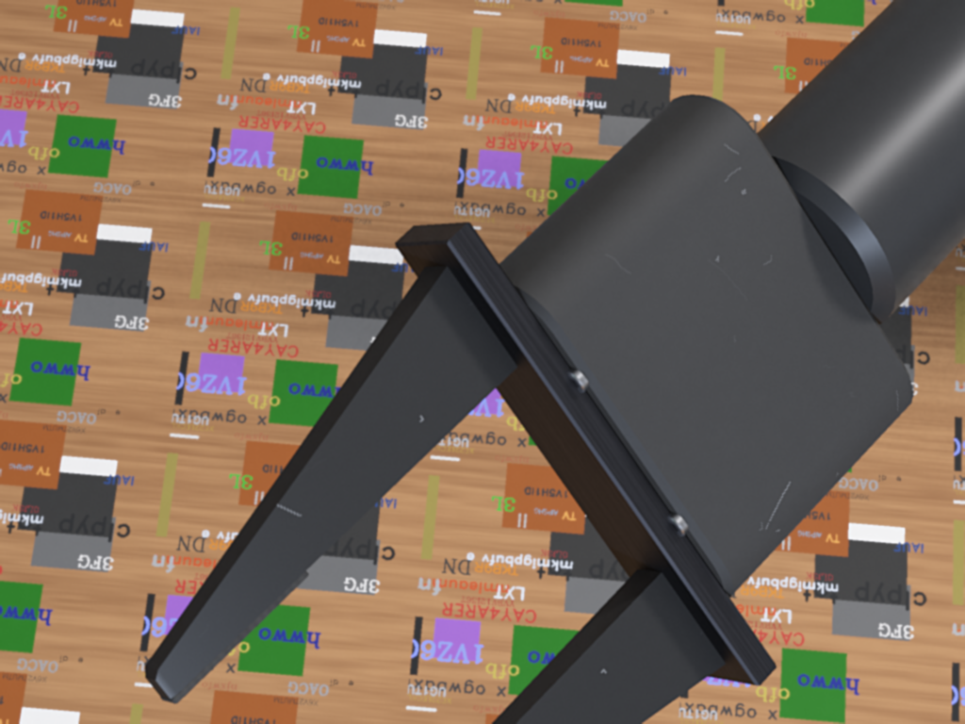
Query: Tell me by how much the spot at pixel (x=603, y=557) is farther from the camera than the spot at pixel (x=553, y=407).
Result: 1.16 m
Query: Does the spot at pixel (x=323, y=567) appear deeper in the image than the spot at pixel (x=204, y=604)?
Result: yes
Query: Quick one: the spot at pixel (x=771, y=35) nearer the lens than the spot at pixel (x=713, y=392)?
Result: no
Query: What's the depth to the spot at pixel (x=142, y=23)?
Result: 1.80 m
Query: what is distance between the spot at pixel (x=204, y=604) and the spot at pixel (x=713, y=392)
Result: 0.10 m
Query: Any idea how far the spot at pixel (x=323, y=567) is from the spot at pixel (x=603, y=557)?
Result: 0.17 m
